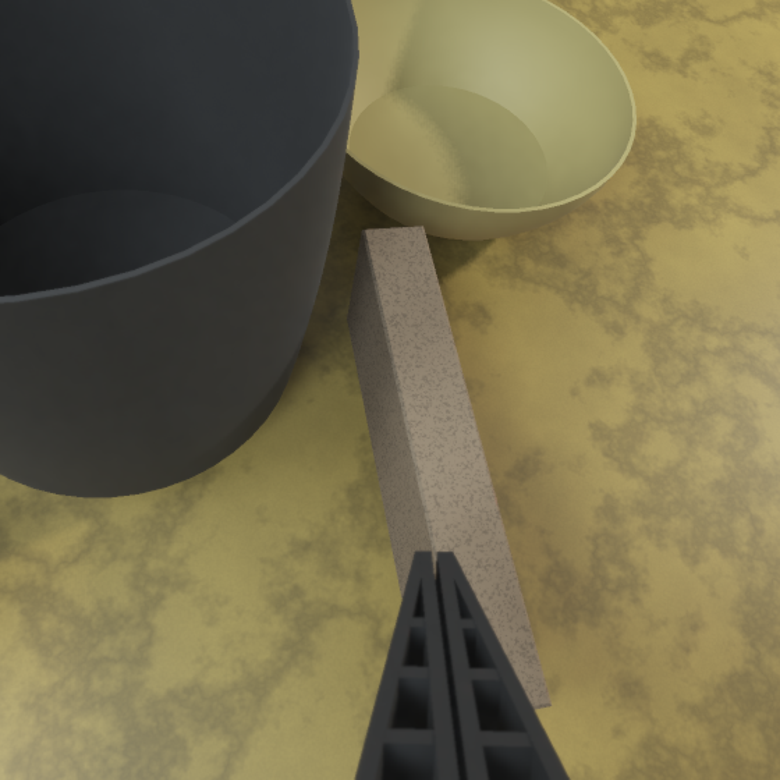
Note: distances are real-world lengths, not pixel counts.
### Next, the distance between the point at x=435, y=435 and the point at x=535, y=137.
18.3 cm

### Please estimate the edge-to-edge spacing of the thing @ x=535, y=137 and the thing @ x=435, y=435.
1.6 cm

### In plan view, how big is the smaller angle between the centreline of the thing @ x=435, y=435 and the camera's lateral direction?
79°

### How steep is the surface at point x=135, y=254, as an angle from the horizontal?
0°

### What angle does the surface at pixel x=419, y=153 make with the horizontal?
0°

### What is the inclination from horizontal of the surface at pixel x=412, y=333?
0°

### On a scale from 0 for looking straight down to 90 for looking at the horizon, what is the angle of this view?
28°

